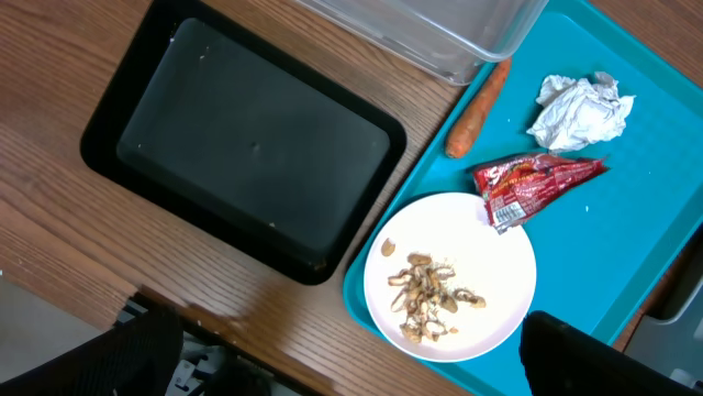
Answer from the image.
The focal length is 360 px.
The distance from the camera to point column 443, row 196 is 0.368 meters.
The range from the camera to point column 203, row 355 is 0.370 meters.
The distance between the lens and point column 118, row 319 is 0.367 meters.
